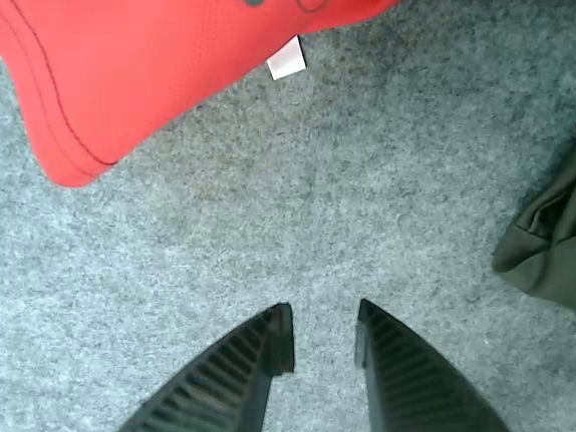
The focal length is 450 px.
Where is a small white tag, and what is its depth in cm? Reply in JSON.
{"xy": [286, 62], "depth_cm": 17.8}
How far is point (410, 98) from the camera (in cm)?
18.6
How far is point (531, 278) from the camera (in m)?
0.204
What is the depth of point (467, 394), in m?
0.093
